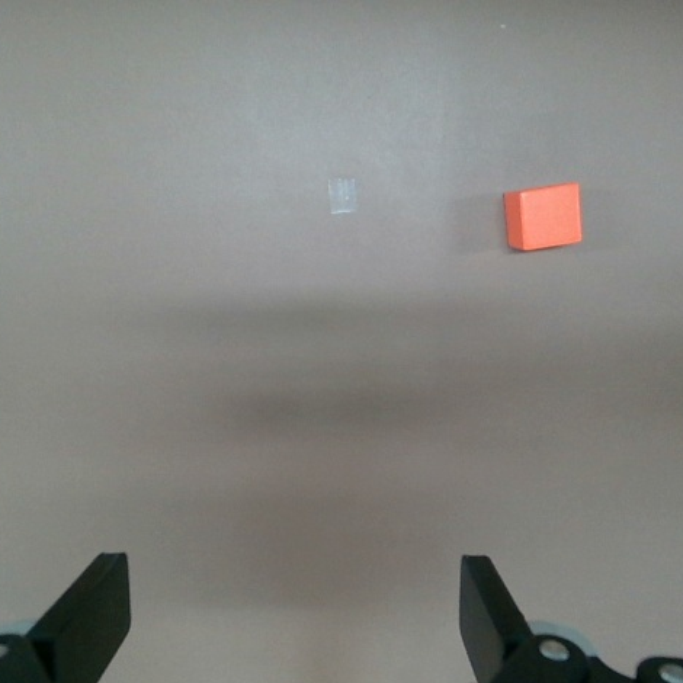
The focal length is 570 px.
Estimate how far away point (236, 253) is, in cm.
52.5
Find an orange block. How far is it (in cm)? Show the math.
Pixel: (545, 217)
Opposite edges: (508, 223), (579, 212)
Size in pixels = √((579 − 508)² + (223 − 212)²) = 72 px
Physical size ≈ 5.8 cm
Distance from the camera = focal length × physical size / size in pixels = 570 × 5.8 / 72 = 45.9 cm
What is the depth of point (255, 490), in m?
0.589
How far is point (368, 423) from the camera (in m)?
0.568
